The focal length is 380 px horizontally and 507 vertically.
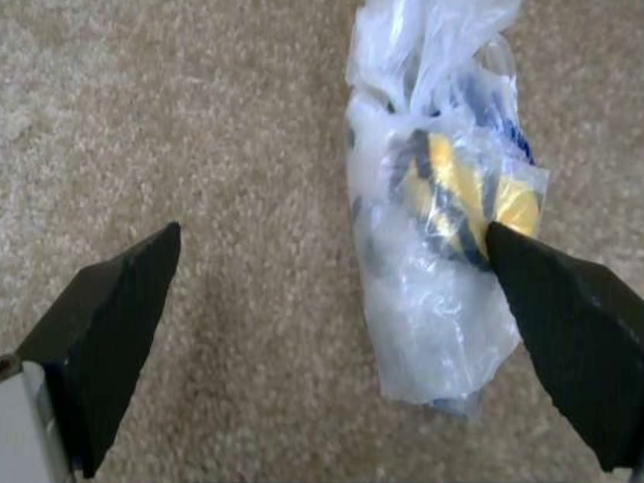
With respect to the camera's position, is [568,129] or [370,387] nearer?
[370,387]

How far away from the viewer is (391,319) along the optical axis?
0.395ft

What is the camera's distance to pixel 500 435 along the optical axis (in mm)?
140

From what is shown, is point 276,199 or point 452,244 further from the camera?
point 276,199

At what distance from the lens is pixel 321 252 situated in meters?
0.157

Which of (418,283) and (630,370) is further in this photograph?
(418,283)

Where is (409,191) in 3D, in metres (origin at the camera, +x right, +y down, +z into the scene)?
(0.027, -0.012, 0.120)

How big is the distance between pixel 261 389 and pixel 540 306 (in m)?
0.091

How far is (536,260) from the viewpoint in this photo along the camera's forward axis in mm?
105

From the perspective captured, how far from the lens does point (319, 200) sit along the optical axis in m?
0.166

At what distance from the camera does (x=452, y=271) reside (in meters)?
0.118

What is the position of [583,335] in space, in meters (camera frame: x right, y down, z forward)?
(0.061, 0.016, 0.091)

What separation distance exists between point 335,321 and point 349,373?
1.5cm

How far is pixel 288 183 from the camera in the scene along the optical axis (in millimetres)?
168

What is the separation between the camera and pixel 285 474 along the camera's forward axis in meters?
0.127

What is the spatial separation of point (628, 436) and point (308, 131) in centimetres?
13.9

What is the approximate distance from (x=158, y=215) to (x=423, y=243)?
107 mm
